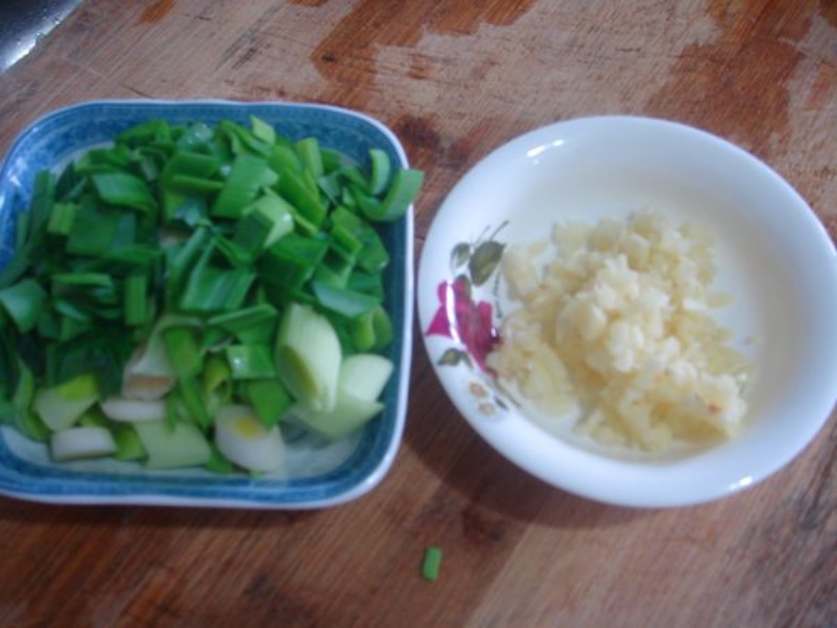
Teleop here, how wide is the minced garlic at (622, 332) so I can set the jaws? [centimetres] Just the number.
5.8

Can you tell how far the minced garlic at (622, 332) is from the camera? [centimetres] Just the number.
28.1

